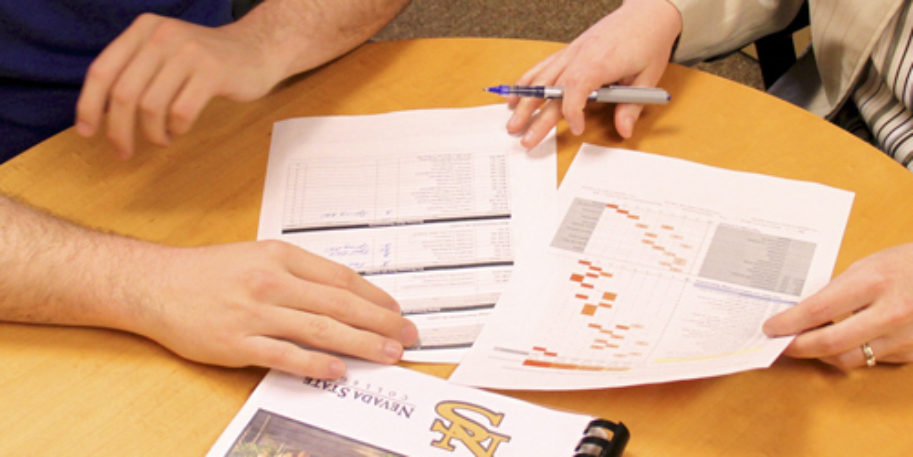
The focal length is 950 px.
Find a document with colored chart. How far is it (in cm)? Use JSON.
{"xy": [656, 276], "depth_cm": 65.4}
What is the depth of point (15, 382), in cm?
62.8
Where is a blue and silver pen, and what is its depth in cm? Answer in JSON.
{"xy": [594, 95], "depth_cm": 76.4}
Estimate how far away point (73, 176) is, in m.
0.767
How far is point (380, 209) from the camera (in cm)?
72.7
